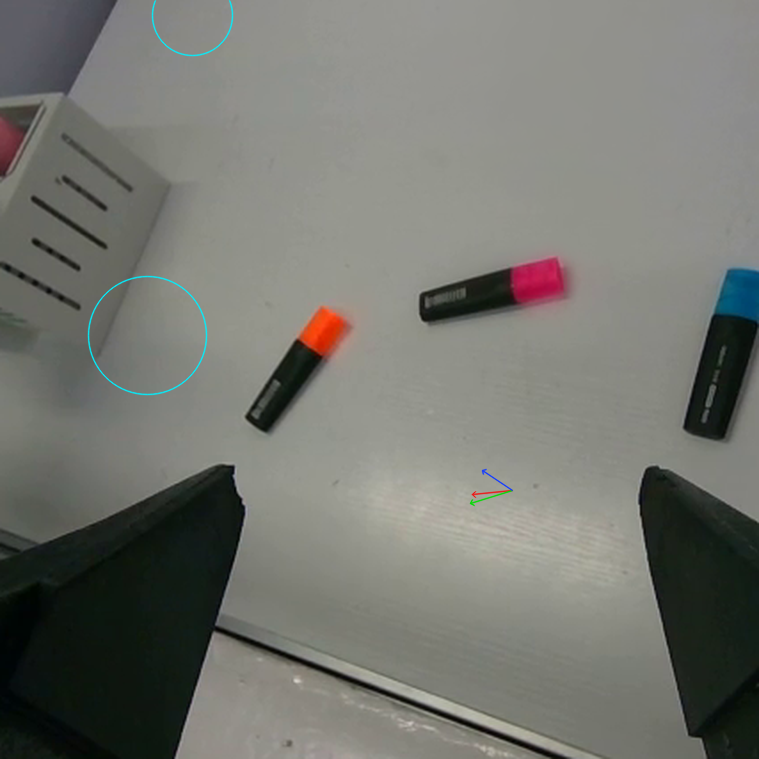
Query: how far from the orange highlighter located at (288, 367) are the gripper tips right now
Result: about 40.2 cm
